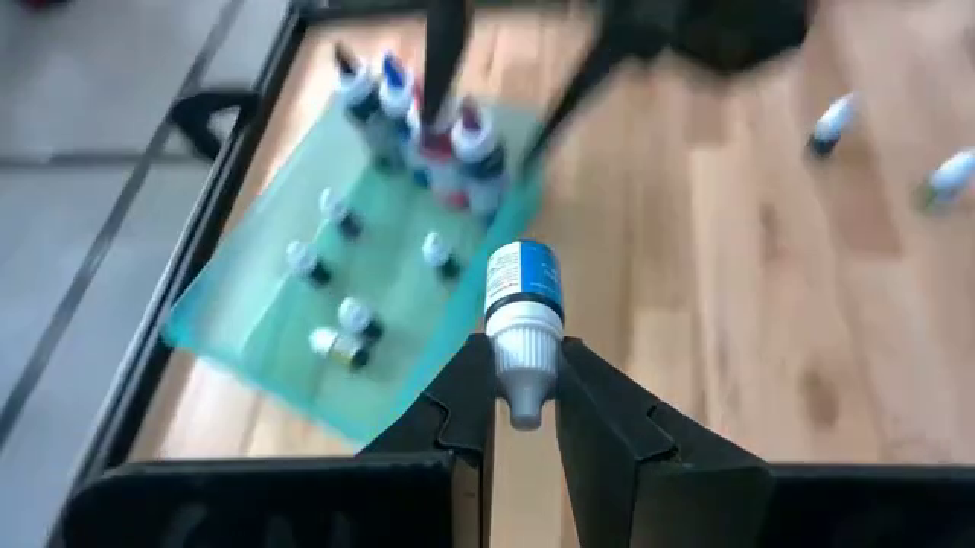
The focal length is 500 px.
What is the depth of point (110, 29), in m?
2.484
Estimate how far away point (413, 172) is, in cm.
43.4
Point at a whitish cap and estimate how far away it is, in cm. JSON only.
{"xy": [354, 312], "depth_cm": 34.2}
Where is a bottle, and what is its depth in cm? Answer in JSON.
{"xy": [523, 302], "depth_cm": 11.0}
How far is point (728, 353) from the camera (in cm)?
32.0
